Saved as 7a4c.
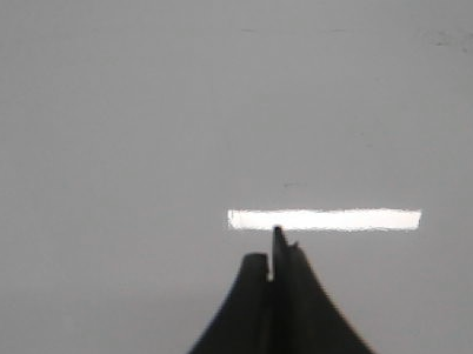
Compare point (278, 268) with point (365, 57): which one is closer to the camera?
point (278, 268)
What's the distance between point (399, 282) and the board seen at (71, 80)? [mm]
231 mm
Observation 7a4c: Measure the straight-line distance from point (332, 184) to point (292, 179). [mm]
24 mm
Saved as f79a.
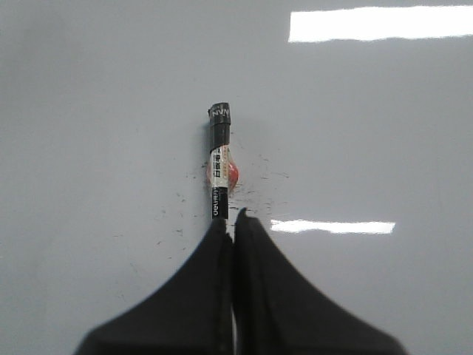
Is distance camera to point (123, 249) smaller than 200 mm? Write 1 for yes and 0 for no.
0
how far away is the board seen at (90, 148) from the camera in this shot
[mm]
356 mm
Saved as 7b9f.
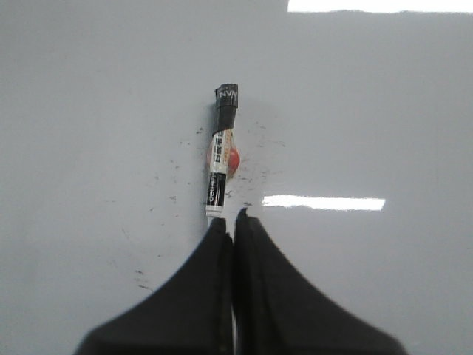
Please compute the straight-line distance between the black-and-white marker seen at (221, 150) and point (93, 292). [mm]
166 mm
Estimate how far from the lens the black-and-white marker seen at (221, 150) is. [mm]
311 mm
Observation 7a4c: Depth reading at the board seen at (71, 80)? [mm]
361 mm
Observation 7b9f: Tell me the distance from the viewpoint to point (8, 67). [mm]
350 mm
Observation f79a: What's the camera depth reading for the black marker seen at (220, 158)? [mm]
324 mm
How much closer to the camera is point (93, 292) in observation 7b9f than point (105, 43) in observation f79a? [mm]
63 mm
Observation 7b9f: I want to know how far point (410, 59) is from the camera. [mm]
354 mm
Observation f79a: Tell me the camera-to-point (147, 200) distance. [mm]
343 mm
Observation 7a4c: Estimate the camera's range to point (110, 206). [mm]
349 mm
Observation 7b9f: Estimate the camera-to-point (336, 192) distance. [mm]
333 mm
